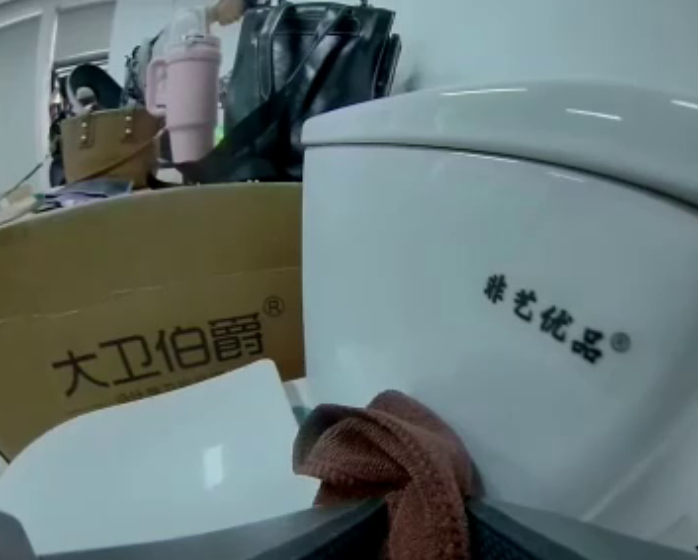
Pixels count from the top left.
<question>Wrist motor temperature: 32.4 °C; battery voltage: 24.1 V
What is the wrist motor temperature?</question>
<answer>32.4 °C</answer>
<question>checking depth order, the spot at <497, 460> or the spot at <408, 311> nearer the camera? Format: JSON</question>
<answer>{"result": "spot at <497, 460>"}</answer>
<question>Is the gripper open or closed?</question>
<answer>The gripper is closed on a cloth.</answer>
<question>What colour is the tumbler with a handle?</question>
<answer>The tumbler is pink.</answer>
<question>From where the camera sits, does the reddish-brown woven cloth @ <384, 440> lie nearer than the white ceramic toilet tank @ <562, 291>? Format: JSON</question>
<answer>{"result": false}</answer>
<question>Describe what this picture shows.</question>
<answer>A gripper holds a brown cloth in front of a white toilet tank, with a large cardboard box, bags and a tumbler with a handle behind it.</answer>
